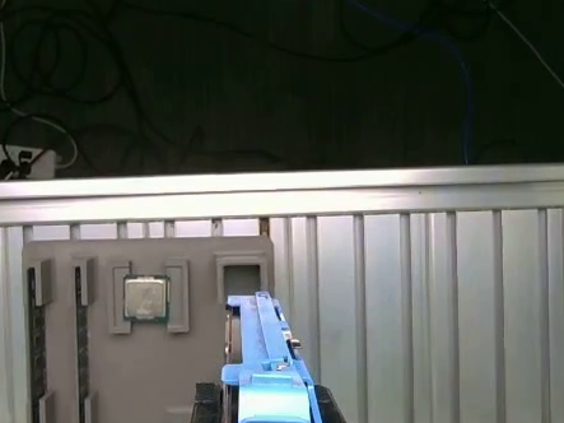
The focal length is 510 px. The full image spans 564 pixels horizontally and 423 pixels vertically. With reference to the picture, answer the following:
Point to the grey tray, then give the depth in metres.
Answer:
(147, 345), 0.406 metres

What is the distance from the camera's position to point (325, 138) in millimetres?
1285

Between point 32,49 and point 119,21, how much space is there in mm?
228

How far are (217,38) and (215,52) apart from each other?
0.04 meters

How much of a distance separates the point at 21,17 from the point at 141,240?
3.537 feet

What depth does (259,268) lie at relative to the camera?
40.7 cm

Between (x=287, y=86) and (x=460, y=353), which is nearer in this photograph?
(x=460, y=353)

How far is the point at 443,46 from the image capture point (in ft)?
4.31

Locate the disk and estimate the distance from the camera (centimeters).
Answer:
(259, 338), 17.7 centimeters

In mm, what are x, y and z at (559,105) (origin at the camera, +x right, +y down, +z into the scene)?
(713, -275, 1360)

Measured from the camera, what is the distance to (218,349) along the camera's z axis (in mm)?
414

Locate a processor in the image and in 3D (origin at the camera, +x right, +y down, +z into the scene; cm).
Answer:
(147, 300), at (-10.8, 7.1, 39.5)

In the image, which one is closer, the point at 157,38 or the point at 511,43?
the point at 157,38

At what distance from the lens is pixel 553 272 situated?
0.46m

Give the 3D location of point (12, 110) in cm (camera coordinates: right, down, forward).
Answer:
(-67.3, -25.3, 119.4)

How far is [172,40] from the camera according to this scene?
4.042ft

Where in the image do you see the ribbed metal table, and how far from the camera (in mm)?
(465,320), 447 mm

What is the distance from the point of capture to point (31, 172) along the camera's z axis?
3.890 ft

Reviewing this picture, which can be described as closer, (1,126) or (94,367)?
(94,367)

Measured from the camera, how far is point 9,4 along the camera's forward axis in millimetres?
1189

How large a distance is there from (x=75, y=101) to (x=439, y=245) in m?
1.05
